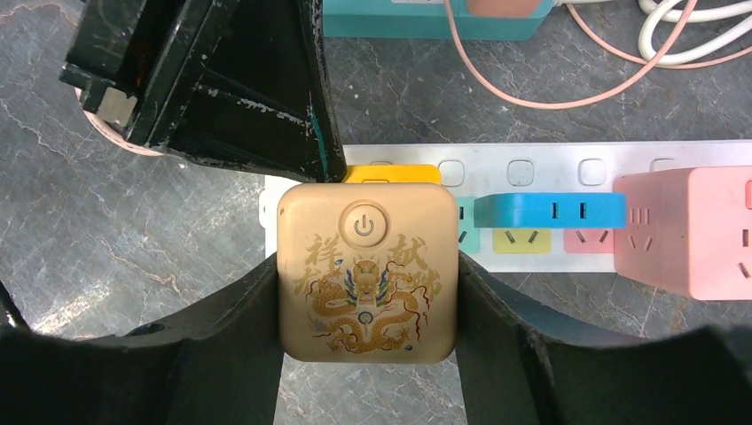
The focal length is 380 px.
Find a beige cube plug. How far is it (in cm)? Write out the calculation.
Location: (368, 310)
Endpoints: (278, 273), (458, 273)
Size in pixels = 458 - 278 = 180 px
Actual size ~ 5.5 cm
Depth = focal length * actual size / size in pixels = 380 * 5.5 / 180 = 11.6 cm
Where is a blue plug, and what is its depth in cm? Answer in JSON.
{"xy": [550, 212], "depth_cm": 17.1}
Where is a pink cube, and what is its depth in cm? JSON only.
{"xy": [687, 230], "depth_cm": 16.9}
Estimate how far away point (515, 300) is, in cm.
9.4
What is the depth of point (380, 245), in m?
0.117
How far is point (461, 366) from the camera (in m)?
0.125
